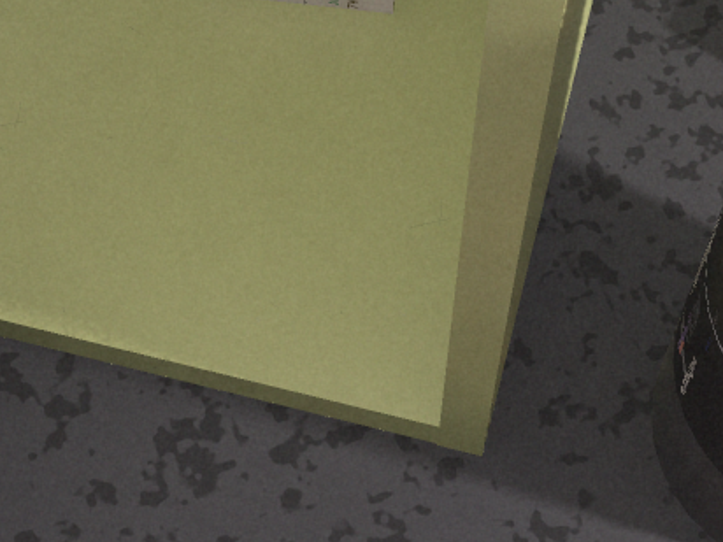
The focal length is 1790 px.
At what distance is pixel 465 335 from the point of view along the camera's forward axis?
43.1cm

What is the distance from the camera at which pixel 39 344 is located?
1.684 ft

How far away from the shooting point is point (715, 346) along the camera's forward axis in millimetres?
422

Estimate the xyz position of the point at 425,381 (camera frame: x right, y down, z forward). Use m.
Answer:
(0.018, 0.031, 0.496)

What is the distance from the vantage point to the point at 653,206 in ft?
1.753

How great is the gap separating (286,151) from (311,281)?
4.3 centimetres

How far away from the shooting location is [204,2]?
0.550m

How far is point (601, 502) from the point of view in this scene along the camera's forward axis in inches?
19.45

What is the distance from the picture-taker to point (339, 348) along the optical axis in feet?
1.640

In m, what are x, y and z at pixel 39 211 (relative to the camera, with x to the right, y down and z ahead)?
(-0.093, -0.017, 0.518)

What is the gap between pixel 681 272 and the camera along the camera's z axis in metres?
0.525

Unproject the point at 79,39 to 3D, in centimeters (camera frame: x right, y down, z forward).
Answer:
(-8.6, -7.1, 54.4)

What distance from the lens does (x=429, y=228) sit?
516 mm
